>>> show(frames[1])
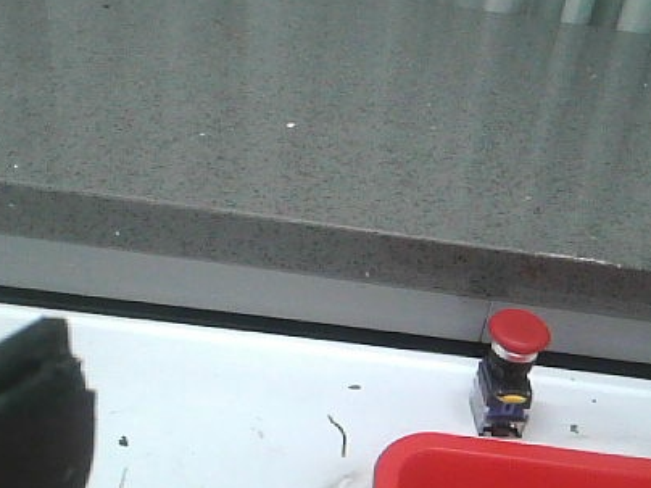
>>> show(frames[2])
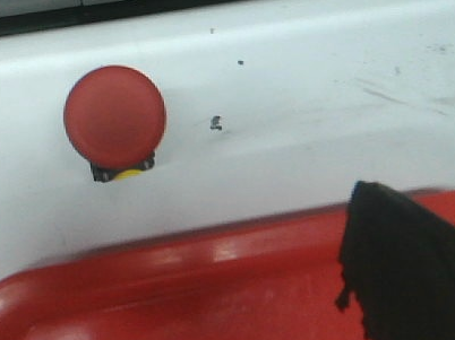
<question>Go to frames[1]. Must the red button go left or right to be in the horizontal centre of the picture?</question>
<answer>left</answer>
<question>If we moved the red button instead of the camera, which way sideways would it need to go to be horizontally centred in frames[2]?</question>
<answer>right</answer>
